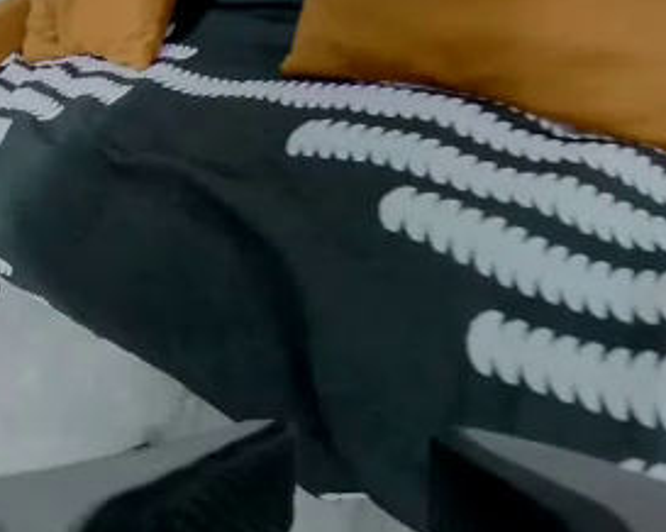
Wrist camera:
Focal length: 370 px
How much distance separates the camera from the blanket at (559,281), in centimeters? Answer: 22.8cm
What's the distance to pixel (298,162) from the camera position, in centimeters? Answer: 32.5cm
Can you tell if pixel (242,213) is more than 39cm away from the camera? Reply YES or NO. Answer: NO
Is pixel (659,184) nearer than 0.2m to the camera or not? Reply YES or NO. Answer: NO
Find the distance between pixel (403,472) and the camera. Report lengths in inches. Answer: 8.1in
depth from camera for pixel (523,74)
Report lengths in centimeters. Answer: 29.7cm
